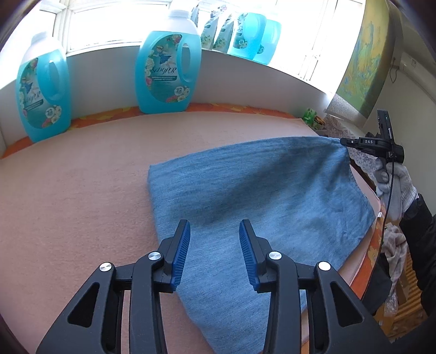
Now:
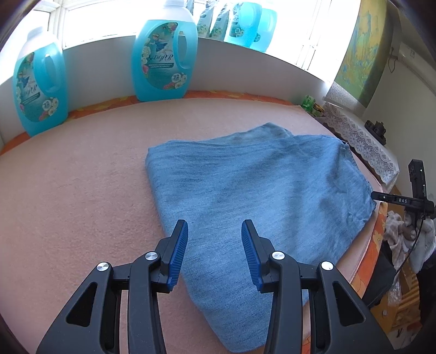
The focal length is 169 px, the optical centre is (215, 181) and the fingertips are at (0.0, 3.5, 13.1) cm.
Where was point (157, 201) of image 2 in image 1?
[156, 221]
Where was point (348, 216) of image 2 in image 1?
[343, 235]
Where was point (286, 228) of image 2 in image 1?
[280, 247]
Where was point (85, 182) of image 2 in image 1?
[88, 197]
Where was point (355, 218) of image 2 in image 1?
[350, 236]
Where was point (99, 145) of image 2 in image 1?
[101, 158]
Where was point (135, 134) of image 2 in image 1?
[137, 149]
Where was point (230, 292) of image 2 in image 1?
[221, 310]
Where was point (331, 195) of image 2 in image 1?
[326, 215]
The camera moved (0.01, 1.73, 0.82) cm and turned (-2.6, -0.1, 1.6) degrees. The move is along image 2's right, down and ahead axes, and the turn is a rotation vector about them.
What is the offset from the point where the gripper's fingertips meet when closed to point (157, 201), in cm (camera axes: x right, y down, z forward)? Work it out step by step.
In image 1: (156, 221)
Lens distortion: too large to triangulate
Estimated depth ≈ 17.3 cm
Right of the camera ≈ -6.2 cm
Down from the camera ≈ 2.2 cm
From the fingertips = (right, down, depth) - fingertips = (-6.2, 2.2, 17.3) - (0.0, 3.5, 13.1) = (-6.2, -1.3, 4.2) cm
Between the fingers? no
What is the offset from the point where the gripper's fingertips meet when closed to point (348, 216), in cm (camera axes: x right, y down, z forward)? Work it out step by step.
In image 1: (343, 235)
Lens distortion: too large to triangulate
Estimated depth ≈ 20.8 cm
Right of the camera ≈ 21.9 cm
Down from the camera ≈ 5.8 cm
From the fingertips = (right, down, depth) - fingertips = (21.9, 5.8, 20.8) - (0.0, 3.5, 13.1) = (21.9, 2.3, 7.7) cm
Between the fingers? no
